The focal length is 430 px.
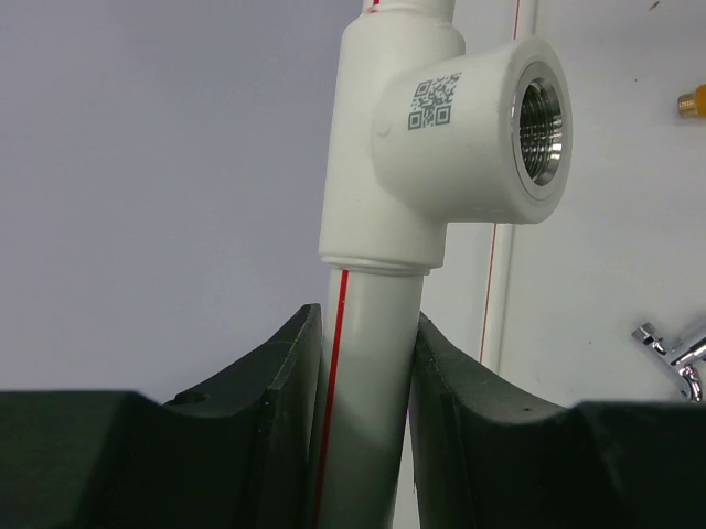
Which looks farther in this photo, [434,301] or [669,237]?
[434,301]

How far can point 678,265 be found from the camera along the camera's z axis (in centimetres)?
37.7

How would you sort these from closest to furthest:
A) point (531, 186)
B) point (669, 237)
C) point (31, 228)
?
point (531, 186)
point (669, 237)
point (31, 228)

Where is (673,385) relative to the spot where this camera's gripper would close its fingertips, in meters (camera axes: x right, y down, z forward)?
(0.274, 0.086, 0.222)

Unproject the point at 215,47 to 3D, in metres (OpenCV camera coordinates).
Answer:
(-0.159, -0.243, 0.476)

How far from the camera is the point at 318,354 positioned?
0.133 m

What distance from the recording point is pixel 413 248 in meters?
0.100

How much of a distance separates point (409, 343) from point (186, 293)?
49.2cm

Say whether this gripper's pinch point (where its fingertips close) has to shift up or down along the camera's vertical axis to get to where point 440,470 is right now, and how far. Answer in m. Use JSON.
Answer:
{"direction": "down", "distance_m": 0.019}

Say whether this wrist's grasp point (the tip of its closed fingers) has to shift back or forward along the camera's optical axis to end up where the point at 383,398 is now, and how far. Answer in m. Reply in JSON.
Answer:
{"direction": "back", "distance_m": 0.040}

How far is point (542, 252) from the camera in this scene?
0.474 m

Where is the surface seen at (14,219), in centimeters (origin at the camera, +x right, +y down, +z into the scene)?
(-33.5, -4.4, 41.5)

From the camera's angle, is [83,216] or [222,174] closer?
[83,216]

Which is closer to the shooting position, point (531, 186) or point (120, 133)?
point (531, 186)

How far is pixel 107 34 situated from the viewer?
1.358ft

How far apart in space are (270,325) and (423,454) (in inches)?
21.92

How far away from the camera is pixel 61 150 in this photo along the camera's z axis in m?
0.421

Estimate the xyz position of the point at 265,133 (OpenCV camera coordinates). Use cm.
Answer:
(-11.8, -16.6, 54.3)

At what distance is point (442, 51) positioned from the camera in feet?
0.335

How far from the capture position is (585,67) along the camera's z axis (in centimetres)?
45.8

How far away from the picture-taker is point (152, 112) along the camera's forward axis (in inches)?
18.08

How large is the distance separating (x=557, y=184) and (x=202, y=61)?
482mm

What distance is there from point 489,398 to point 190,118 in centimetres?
49.9

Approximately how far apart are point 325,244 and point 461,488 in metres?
0.065

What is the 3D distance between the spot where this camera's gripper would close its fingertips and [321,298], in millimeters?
537

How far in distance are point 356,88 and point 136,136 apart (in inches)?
17.12

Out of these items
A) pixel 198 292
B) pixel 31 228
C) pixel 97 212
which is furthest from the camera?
pixel 198 292
